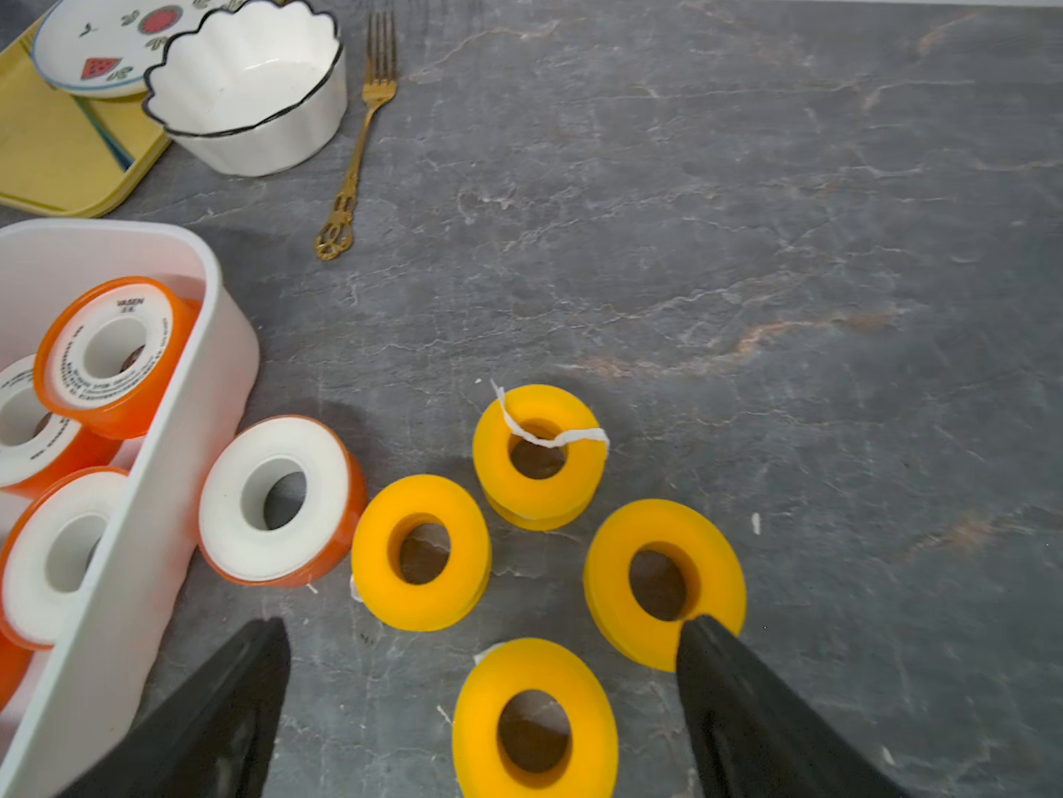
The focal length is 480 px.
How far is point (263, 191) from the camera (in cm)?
33.8
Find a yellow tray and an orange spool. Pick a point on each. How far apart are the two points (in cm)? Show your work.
Yellow tray: at (12, 147), depth ~ 38.6 cm
Orange spool: at (112, 346), depth ~ 23.4 cm
Difference across the image ~ 25.2 cm
Depth difference = 38.6 - 23.4 = 15.2 cm
Total distance = sqrt(difference across the image**2 + depth difference**2) = sqrt(25.2**2 + 15.2**2) = 29.4 cm
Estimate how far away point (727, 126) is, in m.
0.319
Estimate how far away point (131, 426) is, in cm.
22.3
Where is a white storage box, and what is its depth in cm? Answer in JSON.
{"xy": [31, 266], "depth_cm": 26.3}
